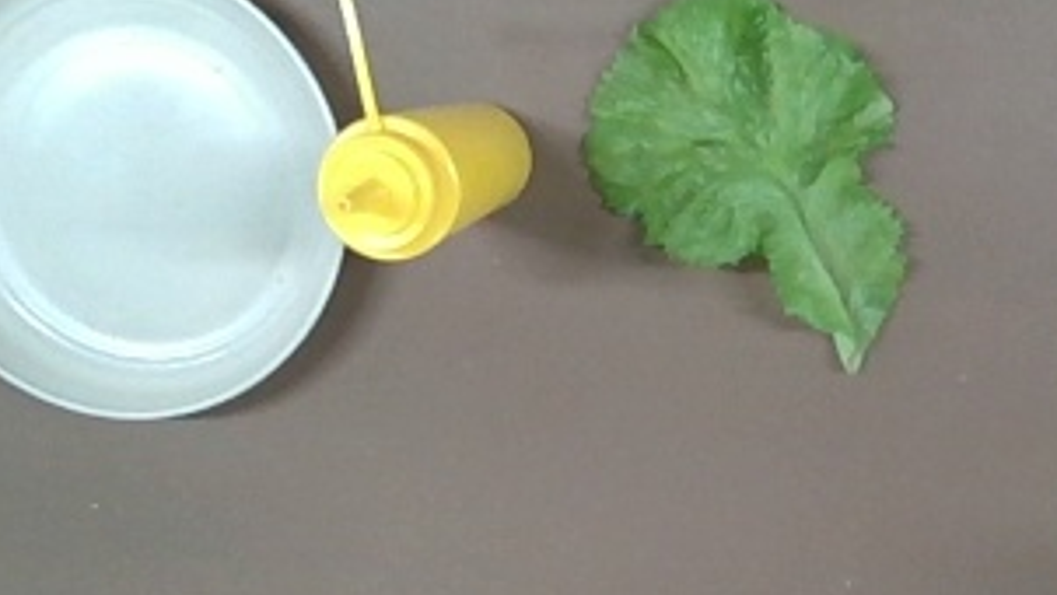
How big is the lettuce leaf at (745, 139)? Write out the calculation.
Physical span ≈ 14.2 cm
Edge pixels: (617, 58), (903, 240)
Span in the image = √((903 − 617)² + (240 − 58)²) = 339 px
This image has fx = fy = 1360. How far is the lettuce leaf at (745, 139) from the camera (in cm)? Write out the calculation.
Depth = focal length × physical span / span in the image = 1360 × 14.2 / 339 = 57.0 cm
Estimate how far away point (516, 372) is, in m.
0.597
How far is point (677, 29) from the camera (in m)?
0.556
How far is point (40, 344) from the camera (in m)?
0.590
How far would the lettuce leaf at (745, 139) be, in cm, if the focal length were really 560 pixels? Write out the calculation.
Depth = focal length × physical span / span in the image = 560 × 14.2 / 339 = 23.5 cm
